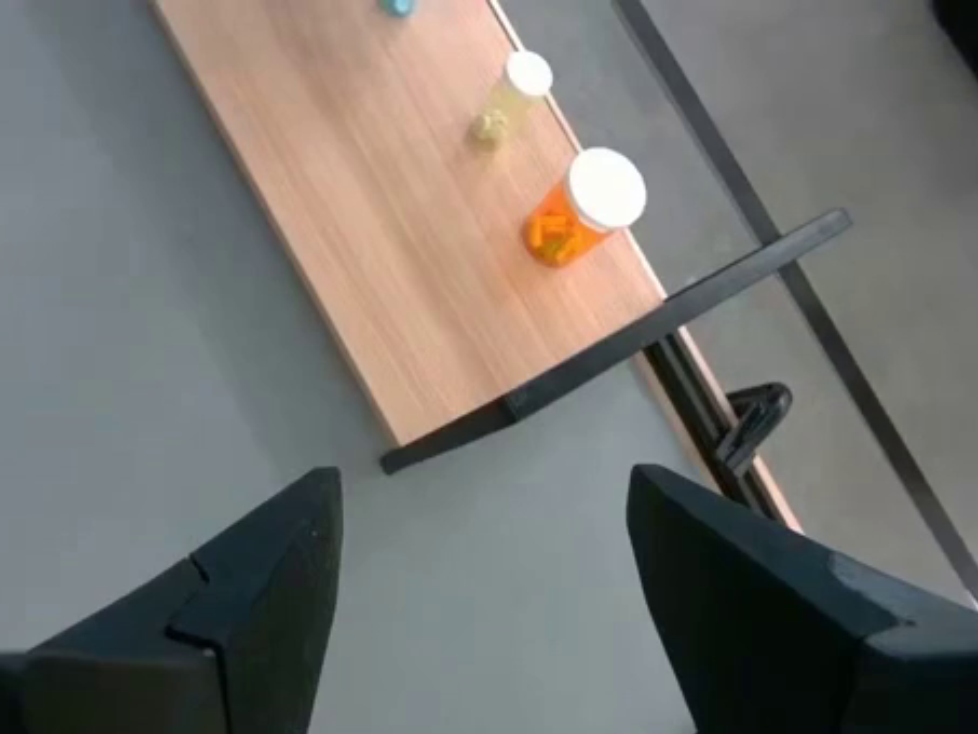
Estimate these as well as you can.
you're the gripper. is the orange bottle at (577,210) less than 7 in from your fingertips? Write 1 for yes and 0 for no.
0
